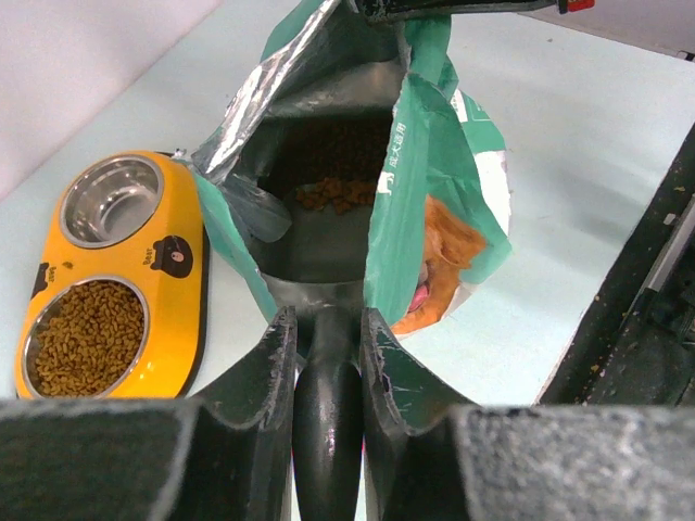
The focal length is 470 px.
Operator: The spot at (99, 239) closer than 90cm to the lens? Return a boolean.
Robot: True
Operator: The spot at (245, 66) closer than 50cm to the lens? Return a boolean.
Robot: False
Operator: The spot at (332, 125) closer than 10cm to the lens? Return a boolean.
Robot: False
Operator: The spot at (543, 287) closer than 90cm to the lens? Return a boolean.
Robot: True
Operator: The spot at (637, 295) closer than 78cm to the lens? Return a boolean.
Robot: True
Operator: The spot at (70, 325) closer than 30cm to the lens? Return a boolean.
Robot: False
